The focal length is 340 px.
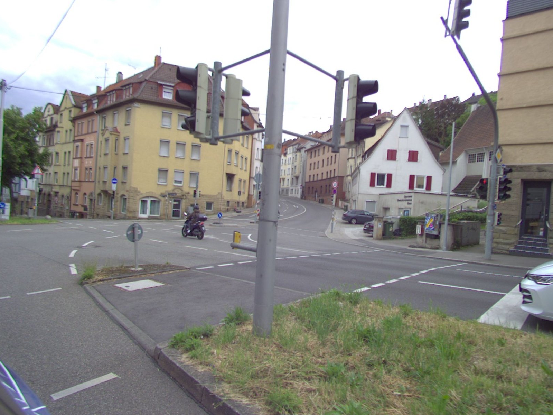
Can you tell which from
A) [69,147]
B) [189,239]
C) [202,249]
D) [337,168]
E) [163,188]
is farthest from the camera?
[337,168]

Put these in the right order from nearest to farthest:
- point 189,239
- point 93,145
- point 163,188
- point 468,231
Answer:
point 189,239 < point 468,231 < point 163,188 < point 93,145

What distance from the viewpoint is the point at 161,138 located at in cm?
3968

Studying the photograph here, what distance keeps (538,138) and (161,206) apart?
35.3 meters

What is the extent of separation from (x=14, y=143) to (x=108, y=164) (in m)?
11.0

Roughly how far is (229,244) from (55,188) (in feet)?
174

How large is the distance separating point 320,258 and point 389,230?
46.7ft

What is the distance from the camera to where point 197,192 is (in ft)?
135

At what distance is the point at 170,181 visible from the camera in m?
40.0

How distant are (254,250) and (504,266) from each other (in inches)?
324

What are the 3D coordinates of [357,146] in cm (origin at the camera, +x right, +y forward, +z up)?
(1392, 5865, 1021)

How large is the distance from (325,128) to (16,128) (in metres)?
36.1

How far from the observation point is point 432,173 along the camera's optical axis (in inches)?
1509

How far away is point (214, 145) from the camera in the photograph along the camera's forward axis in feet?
137

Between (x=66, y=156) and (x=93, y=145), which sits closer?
(x=93, y=145)

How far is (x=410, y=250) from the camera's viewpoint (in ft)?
50.9

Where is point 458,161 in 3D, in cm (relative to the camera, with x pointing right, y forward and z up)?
(2435, 4555, 597)

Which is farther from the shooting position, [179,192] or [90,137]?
[90,137]

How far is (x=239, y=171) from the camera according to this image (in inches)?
1882

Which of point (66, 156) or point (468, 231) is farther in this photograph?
point (66, 156)

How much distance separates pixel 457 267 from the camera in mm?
9479

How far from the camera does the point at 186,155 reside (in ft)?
133

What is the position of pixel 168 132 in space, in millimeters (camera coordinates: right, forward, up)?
(-12398, 39716, 8314)
